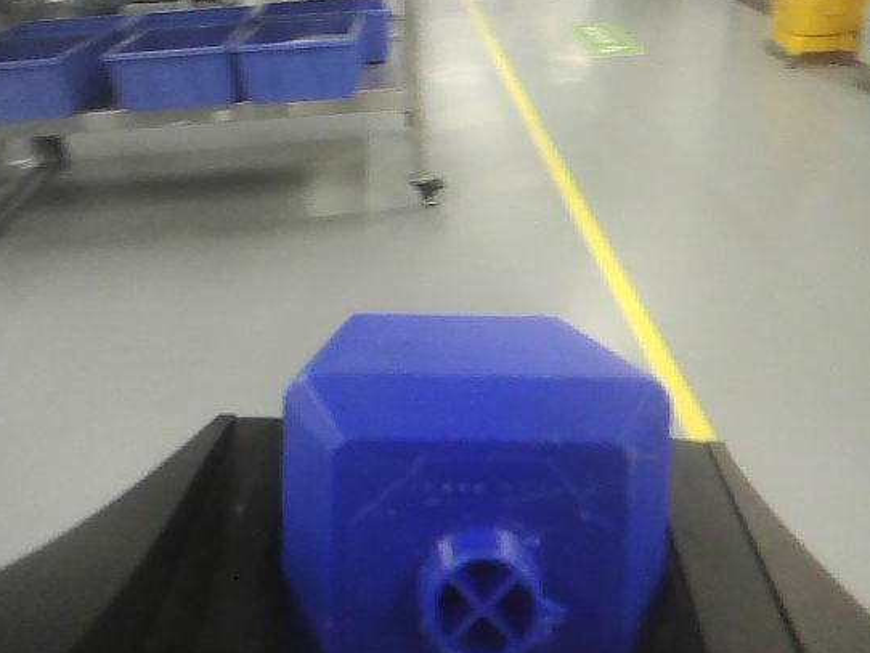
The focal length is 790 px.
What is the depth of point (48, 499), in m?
1.55
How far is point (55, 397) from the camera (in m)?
1.82
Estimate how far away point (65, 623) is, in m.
0.07
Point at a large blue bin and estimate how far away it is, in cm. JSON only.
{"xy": [475, 490], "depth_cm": 8.2}
